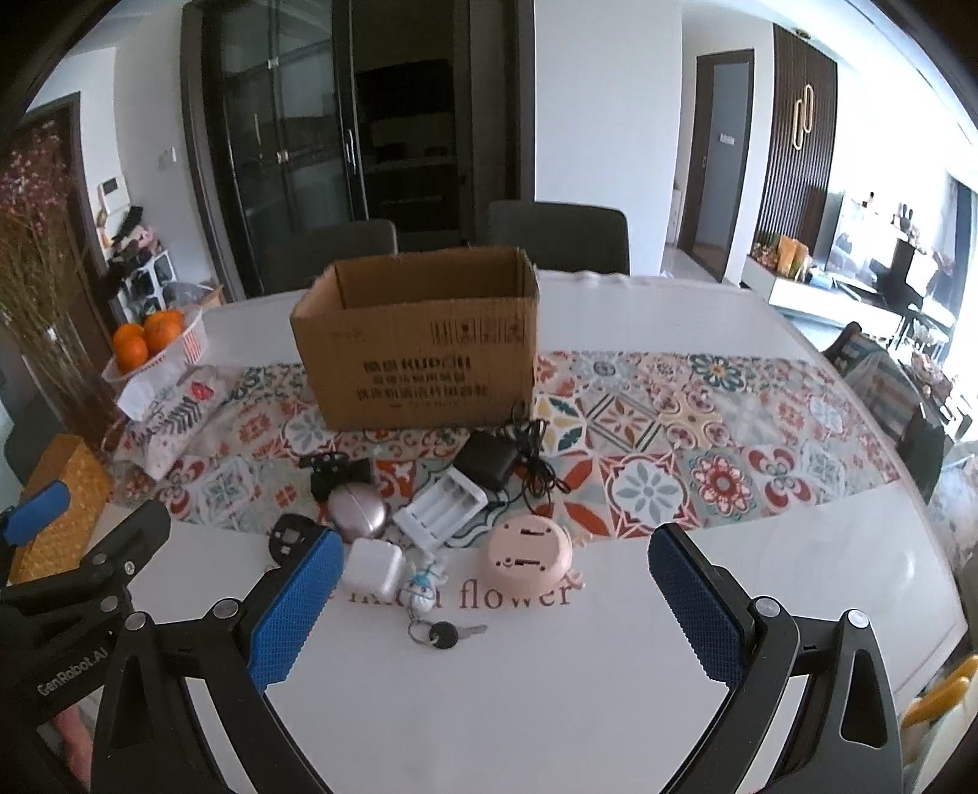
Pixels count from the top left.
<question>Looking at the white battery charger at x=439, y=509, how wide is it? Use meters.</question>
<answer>0.074 m.</answer>
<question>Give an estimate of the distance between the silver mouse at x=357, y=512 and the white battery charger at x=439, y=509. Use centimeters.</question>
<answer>7.2 cm.</answer>
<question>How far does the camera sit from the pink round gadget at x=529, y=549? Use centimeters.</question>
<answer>26.8 cm.</answer>
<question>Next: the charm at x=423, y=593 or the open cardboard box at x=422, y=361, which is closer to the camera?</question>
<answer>The charm.</answer>
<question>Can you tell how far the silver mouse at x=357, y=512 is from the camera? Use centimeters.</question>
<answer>30.0 cm.</answer>
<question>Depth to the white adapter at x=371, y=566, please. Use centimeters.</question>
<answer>26.4 cm.</answer>
